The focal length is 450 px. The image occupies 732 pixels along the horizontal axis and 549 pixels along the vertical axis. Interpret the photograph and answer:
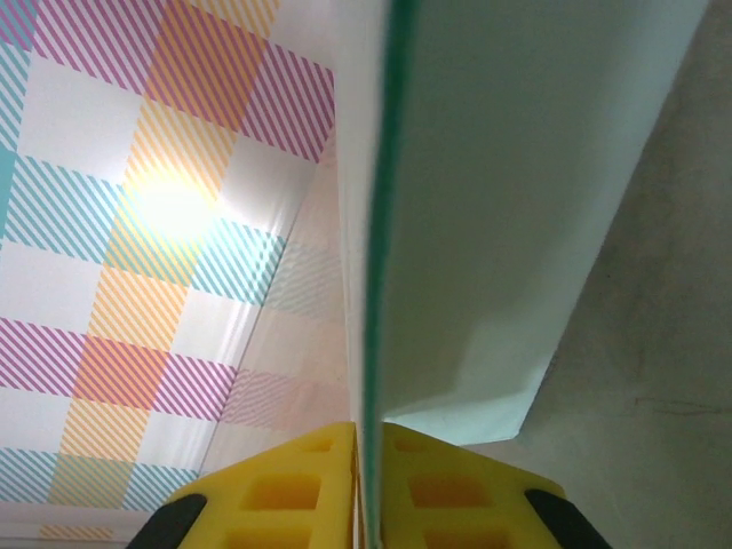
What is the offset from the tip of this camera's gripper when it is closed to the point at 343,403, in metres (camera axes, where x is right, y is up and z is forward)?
(-0.009, -0.030, 0.138)

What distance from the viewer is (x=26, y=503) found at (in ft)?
1.848

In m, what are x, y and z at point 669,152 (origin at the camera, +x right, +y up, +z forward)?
(0.073, 0.029, 0.104)

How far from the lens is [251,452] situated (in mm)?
367

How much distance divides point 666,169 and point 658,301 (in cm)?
3.2

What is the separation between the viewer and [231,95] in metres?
0.417

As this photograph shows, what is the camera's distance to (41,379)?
0.497 m

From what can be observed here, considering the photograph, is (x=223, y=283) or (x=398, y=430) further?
(x=223, y=283)

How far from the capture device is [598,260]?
0.114 meters

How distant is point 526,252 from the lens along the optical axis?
104 mm

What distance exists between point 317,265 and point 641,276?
258 millimetres

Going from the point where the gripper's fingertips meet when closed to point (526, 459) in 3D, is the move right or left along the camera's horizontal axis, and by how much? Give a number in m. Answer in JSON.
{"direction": "right", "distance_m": 0.043}

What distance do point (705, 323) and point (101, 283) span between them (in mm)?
507

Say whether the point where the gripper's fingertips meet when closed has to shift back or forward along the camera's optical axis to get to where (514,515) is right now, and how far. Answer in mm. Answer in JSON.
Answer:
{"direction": "back", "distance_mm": 35}

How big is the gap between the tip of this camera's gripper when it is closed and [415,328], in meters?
0.028

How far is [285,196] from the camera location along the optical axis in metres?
0.466

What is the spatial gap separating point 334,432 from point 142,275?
1.472ft

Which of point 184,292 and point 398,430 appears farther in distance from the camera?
point 184,292

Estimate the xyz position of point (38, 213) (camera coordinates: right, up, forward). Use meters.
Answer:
(-0.307, 0.060, 0.425)

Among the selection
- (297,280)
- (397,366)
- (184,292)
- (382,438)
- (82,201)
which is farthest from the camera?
(184,292)

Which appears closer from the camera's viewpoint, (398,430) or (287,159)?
(398,430)

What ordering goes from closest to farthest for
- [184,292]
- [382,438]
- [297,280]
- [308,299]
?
[382,438] < [308,299] < [297,280] < [184,292]

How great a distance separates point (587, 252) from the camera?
0.111 meters

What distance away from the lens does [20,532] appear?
579 millimetres

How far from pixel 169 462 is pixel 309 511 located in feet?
2.002

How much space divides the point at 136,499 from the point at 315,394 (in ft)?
1.570

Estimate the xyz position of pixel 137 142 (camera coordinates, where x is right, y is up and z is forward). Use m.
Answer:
(-0.207, 0.125, 0.417)
